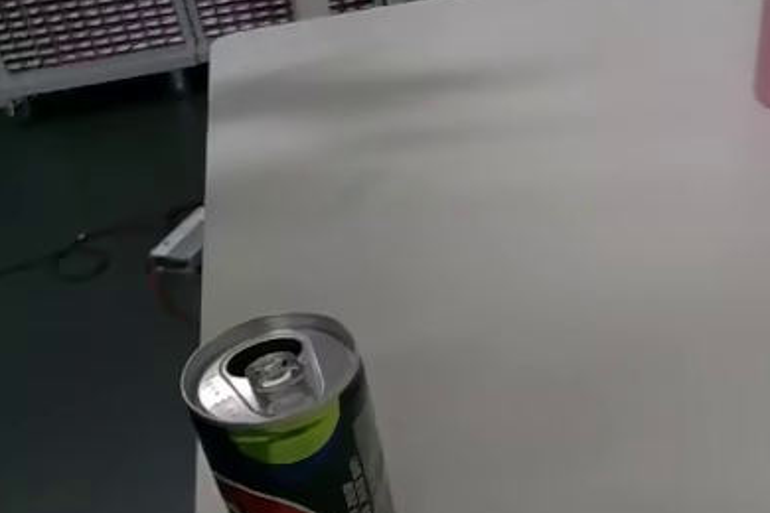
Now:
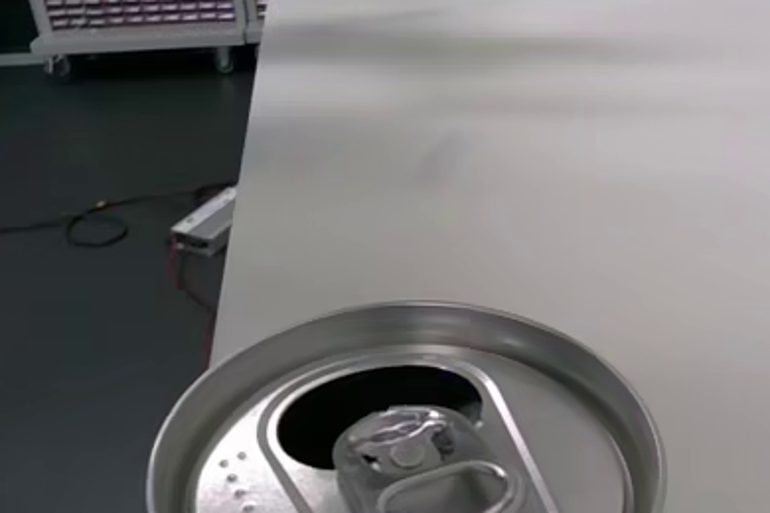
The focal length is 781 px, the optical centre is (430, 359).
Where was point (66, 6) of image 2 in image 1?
[18, 50]
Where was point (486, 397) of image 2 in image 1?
[304, 346]
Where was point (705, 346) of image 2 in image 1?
[518, 309]
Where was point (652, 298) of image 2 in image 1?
[489, 281]
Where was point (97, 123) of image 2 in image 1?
[65, 159]
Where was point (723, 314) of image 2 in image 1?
[534, 287]
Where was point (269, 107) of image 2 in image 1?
[221, 163]
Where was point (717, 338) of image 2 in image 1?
[527, 303]
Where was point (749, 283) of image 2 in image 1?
[556, 262]
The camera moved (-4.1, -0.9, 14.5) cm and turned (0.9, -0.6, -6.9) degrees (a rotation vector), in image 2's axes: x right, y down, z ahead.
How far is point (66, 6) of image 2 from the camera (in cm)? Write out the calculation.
Match in image 1: (18, 50)
Lens distortion: small
With the camera's turn undone = (18, 50) rotated by (-0.9, 0.6, 6.9) degrees = (70, 20)
Disparity in y = 20 − 6 = 14 px
Pixels from centre = 20 − 359 = -339 px
Depth = (focal length × move down − pixels from centre × move ahead) / disparity = (781 × (-0.9) − (-339) × 14.5) / 14 = (-702.9 − (-4915.5)) / 14 = 4212.6 / 14 = 300.9 cm
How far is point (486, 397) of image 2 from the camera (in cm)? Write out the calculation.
Match in image 1: (304, 346)
Lens distortion: small
With the camera's turn undone = (304, 346) rotated by (-0.9, 0.6, 6.9) degrees = (314, 344)
Disparity in x = 314 − 486 = -172 px
Pixels from centre = 314 − 430 = -116 px
Depth = (focal length × move right − pixels from centre × move ahead) / disparity = (781 × (-4.1) − (-116) × 14.5) / (-172) = (-3202.1 − (-1682)) / (-172) = -1520.1 / (-172) = 8.8 cm
